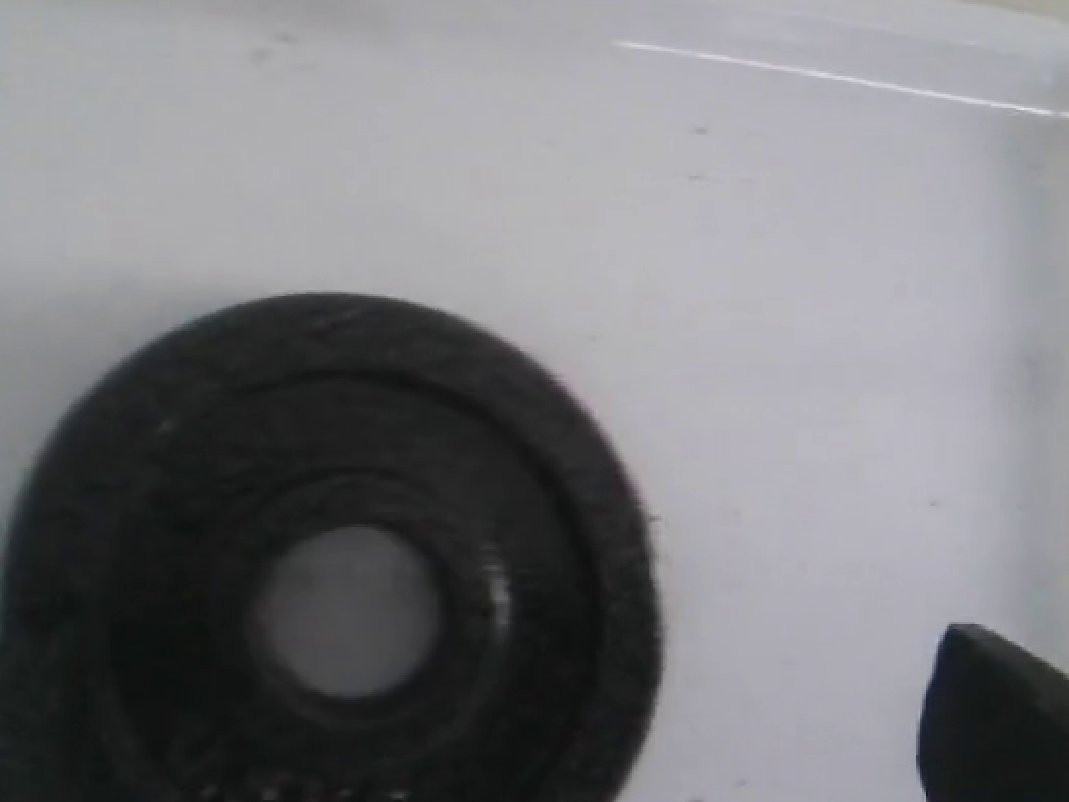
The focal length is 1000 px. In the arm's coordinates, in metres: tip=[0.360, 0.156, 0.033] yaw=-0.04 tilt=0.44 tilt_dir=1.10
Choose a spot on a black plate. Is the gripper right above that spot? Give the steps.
Black plate: pixel (333, 625)
Going straight down, the gripper lands at: (494, 647)
Gap right in the image ≈ -0.022 m
Gap up in the image ≈ 0.002 m
Image right, in the arm's axes = (cos(yaw), sin(yaw)) = (cos(-0.04), sin(-0.04)) = (0.999, -0.040)
Image up, in the arm's axes = (-sin(yaw), cos(yaw)) = (0.040, 0.999)
Move = gap right × image right + gap up × image up = -0.022 × (0.999, -0.040) + 0.002 × (0.040, 0.999) = (-0.022, 0.003) m
New position = tip + move = (0.360, 0.156) + (-0.022, 0.003) = (0.338, 0.159) m
Length of the move = √((-0.022)² + 0.003²) = 0.022 m
Lined up (within 0.02 m)? 0.022 ≥ 0.02, so no
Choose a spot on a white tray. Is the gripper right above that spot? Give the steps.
White tray: pixel (800, 278)
Going straight down, the gripper lands at: (494, 647)
Gap right in the image ≈ 0.054 m
Gap up in the image ≈ 0.058 m
Image right, in the arm's axes = (cos(yaw), sin(yaw)) = (cos(-0.04), sin(-0.04)) = (0.999, -0.040)
Image up, in the arm's axes = (-sin(yaw), cos(yaw)) = (0.040, 0.999)
Move = gap right × image right + gap up × image up = 0.054 × (0.999, -0.040) + 0.058 × (0.040, 0.999) = (0.056, 0.056) m
New position = tip + move = (0.360, 0.156) + (0.056, 0.056) = (0.416, 0.212) m
Length of the move = √(0.056² + 0.056²) = 0.079 m
Lined up (within 0.02 m)? 0.079 ≥ 0.02, so no
